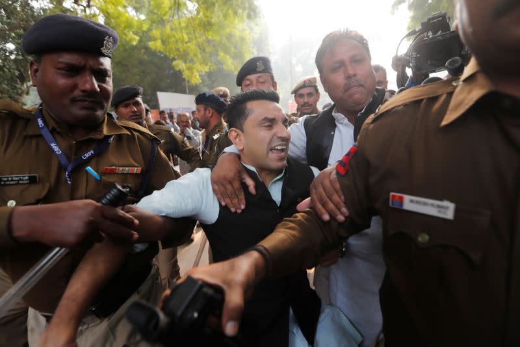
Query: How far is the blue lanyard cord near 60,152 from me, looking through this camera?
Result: 72.0cm
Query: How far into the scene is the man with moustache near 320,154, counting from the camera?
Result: 101.3cm
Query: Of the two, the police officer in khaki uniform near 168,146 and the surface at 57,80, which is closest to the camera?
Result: The surface at 57,80
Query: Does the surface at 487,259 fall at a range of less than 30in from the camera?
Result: Yep
